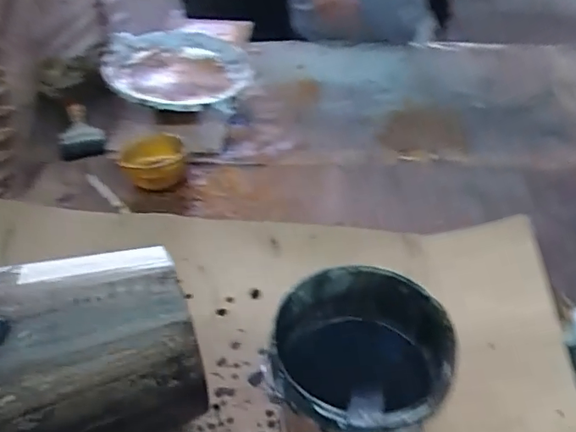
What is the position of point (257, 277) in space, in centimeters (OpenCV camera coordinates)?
(-4.5, 8.9, 78.8)

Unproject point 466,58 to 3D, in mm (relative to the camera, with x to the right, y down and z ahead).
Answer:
(425, -377, 1298)

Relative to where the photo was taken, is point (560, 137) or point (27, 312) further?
point (560, 137)

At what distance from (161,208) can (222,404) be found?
0.385m

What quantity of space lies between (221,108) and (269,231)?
12.94 inches

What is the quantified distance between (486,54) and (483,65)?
4.6cm

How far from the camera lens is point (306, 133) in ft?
3.561

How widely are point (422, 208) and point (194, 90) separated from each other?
1.670ft

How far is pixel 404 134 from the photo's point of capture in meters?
1.091

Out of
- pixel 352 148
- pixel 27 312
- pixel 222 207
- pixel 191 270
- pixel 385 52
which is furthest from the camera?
pixel 385 52

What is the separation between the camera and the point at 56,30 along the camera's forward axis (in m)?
1.227

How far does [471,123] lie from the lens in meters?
1.091

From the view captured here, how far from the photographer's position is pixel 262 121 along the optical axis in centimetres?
111.3

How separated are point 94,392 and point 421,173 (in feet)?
2.356

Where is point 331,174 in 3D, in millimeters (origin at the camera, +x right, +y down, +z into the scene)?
(80, -76, 1001)

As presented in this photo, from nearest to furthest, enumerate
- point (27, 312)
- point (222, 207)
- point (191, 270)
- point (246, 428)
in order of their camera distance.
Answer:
point (27, 312) < point (246, 428) < point (191, 270) < point (222, 207)

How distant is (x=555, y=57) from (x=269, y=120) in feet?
2.340

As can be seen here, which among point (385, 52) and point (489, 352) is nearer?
point (489, 352)

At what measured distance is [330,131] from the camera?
1.093 meters

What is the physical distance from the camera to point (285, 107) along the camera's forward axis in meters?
1.140

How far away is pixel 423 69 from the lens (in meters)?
1.262

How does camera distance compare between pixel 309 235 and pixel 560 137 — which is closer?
pixel 309 235

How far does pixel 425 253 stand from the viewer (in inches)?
30.91
